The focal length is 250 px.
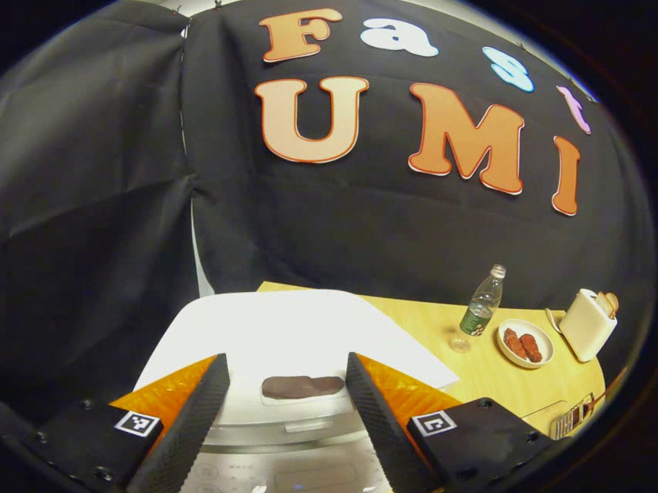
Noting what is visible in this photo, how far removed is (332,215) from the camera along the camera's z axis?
27.91 inches

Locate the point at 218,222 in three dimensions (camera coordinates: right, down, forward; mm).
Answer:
(-387, -103, 808)

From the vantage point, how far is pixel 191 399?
79 millimetres

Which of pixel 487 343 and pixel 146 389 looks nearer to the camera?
pixel 146 389

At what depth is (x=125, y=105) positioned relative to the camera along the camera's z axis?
37.8 cm

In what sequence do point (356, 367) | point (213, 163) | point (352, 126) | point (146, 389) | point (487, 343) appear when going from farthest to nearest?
point (213, 163)
point (352, 126)
point (487, 343)
point (356, 367)
point (146, 389)

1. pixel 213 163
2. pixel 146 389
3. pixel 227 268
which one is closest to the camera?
pixel 146 389

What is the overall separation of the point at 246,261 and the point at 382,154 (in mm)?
628

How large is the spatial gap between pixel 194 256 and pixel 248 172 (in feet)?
1.364

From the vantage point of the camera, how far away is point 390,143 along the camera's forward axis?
1.944ft

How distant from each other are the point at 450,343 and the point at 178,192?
93.5cm

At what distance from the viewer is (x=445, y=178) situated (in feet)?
1.968

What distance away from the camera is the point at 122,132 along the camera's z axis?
0.403 meters

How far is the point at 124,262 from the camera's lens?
19.29 inches

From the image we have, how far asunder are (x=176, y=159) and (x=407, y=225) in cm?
75.5

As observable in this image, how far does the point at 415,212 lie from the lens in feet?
2.152

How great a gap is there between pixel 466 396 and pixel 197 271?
0.979 meters

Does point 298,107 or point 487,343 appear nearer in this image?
point 487,343

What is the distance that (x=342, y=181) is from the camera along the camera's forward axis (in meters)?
0.662

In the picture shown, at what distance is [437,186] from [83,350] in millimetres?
1054

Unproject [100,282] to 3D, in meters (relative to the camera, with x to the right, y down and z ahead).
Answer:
(-0.553, 0.091, 0.405)

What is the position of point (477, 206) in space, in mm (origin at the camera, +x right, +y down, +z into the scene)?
(431, -135, 606)

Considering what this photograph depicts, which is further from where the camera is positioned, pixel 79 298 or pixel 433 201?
pixel 433 201
